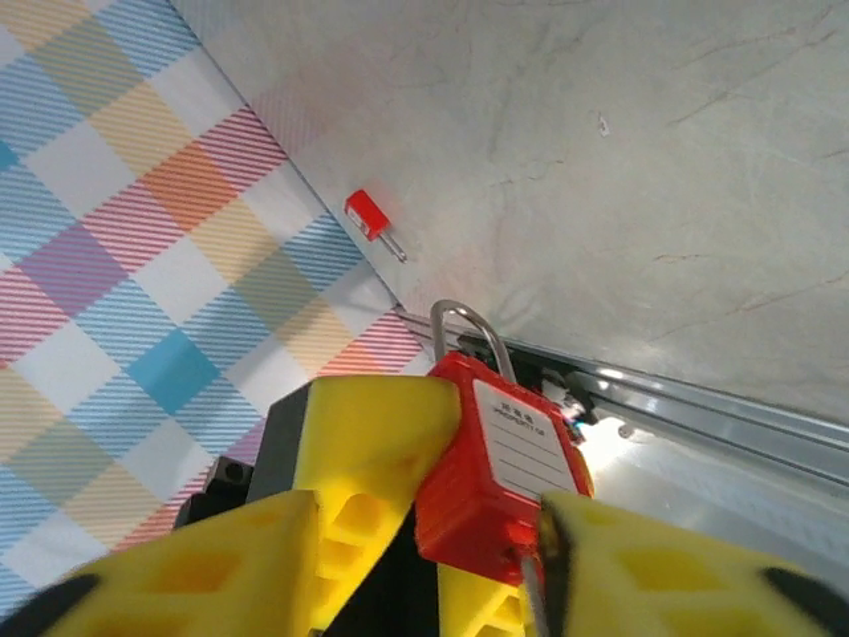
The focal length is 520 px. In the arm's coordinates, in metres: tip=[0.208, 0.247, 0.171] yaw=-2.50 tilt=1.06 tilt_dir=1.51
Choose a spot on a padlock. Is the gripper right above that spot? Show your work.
Padlock: pixel (511, 454)
Where the gripper would land: (461, 484)
Gap right in the picture ≈ 0.002 m
Gap up in the picture ≈ -0.013 m (measured in the arm's xy plane; from this camera angle, the point appears above the landing spot)
Picture right, in the arm's axes = (cos(yaw), sin(yaw)) = (cos(-2.50), sin(-2.50)) = (-0.801, -0.598)
Picture up, in the arm's axes = (-sin(yaw), cos(yaw)) = (0.598, -0.801)
Move = gap right * picture right + gap up * picture up = 0.002 * (-0.801, -0.598) + (-0.013) * (0.598, -0.801) = (-0.009, 0.009) m
Target = tip + move = (0.208, 0.247) + (-0.009, 0.009) = (0.199, 0.256) m
Length of the move = sqrt((-0.009)^2 + 0.009^2) = 0.013 m
Lined up (within 0.02 m)? 0.013 < 0.02, so yes
